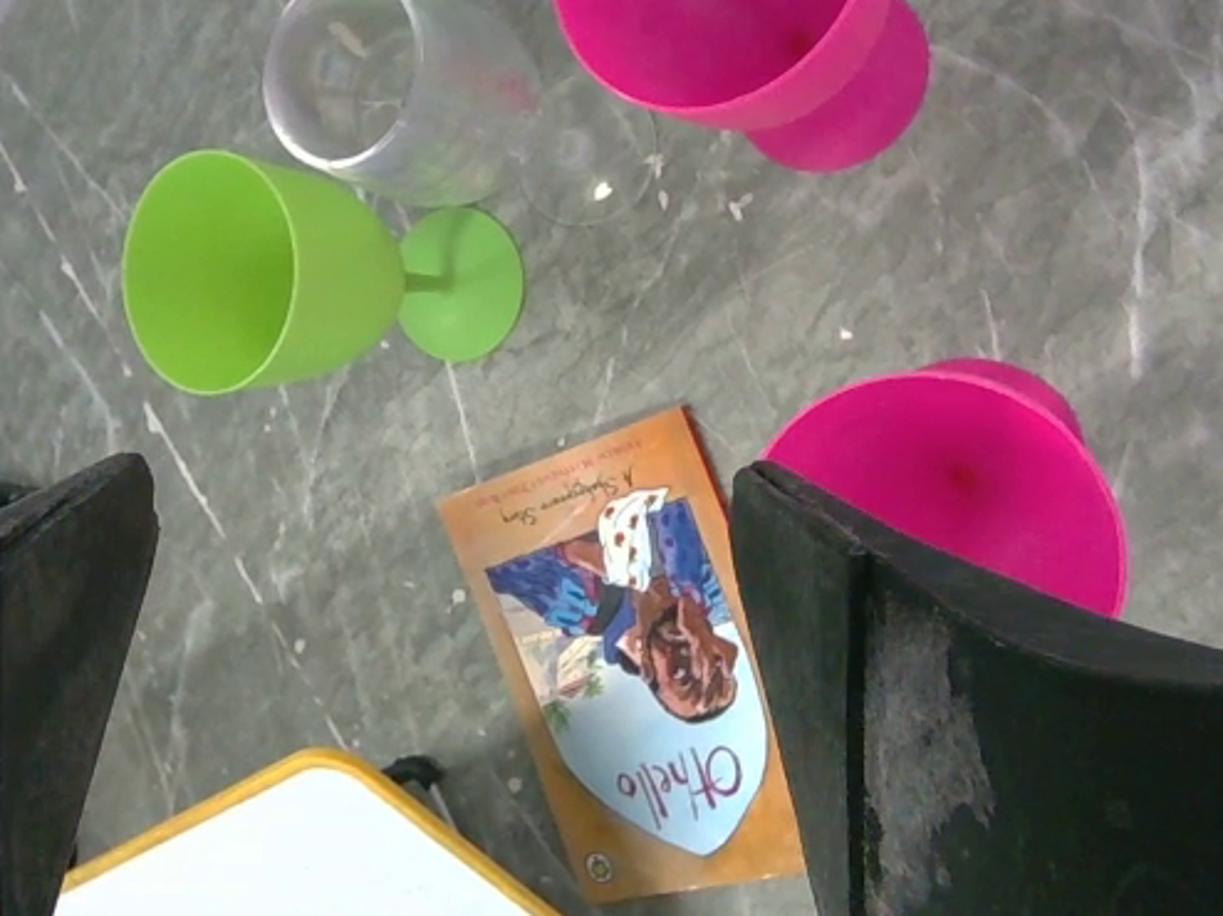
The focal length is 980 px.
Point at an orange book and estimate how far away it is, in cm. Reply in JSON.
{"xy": [595, 548], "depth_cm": 43.5}
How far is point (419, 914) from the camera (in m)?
0.395
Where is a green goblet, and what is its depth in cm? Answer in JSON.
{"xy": [266, 276], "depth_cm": 39.4}
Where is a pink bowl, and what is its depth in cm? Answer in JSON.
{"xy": [1045, 523], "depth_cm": 23.3}
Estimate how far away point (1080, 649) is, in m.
0.076
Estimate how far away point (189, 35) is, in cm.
55.5
